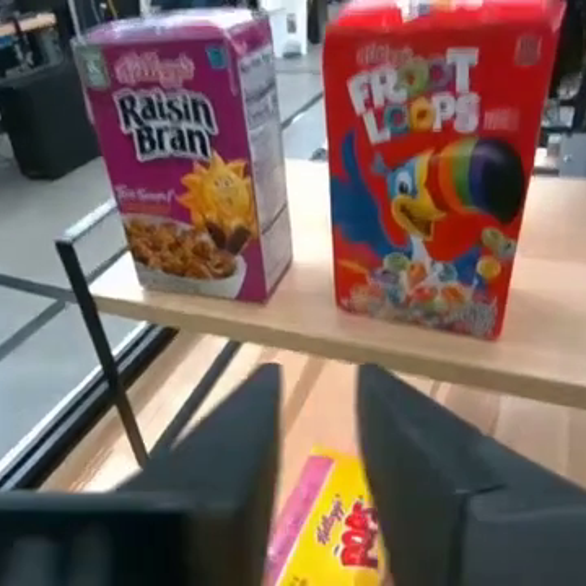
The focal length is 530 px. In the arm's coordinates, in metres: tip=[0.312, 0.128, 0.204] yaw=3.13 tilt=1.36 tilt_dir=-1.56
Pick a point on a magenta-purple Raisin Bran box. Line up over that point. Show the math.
Magenta-purple Raisin Bran box: at (188, 150)
Where the gripper would land: (341, 576)
Gap right in the image ~ -0.046 m
Gap up in the image ~ 0.138 m
Image right, in the arm's axes = (cos(yaw), sin(yaw)) = (cos(3.13), sin(3.13)) = (-1.000, 0.012)
Image up, in the arm's axes = (-sin(yaw), cos(yaw)) = (-0.012, -1.000)
Move = gap right * image right + gap up * image up = -0.046 * (-1.000, 0.012) + 0.138 * (-0.012, -1.000) = (0.044, -0.139) m
Goal = tip + move = (0.312, 0.128) + (0.044, -0.139) = (0.356, -0.011) m
Distance to move = sqrt(0.044**2 + (-0.139)**2) = 0.146 m
Already lined up (within 0.02 m)? 0.146 >= 0.02, so no
